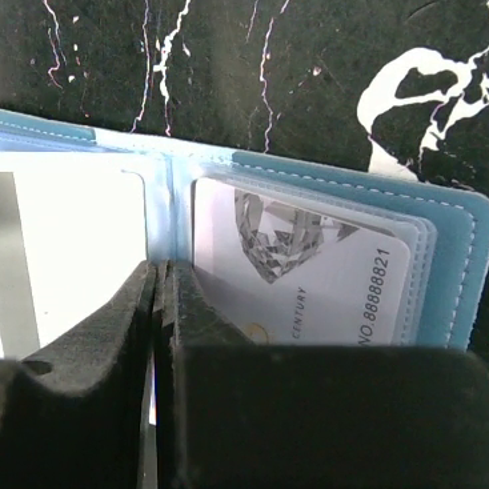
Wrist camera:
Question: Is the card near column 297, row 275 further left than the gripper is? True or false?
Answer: false

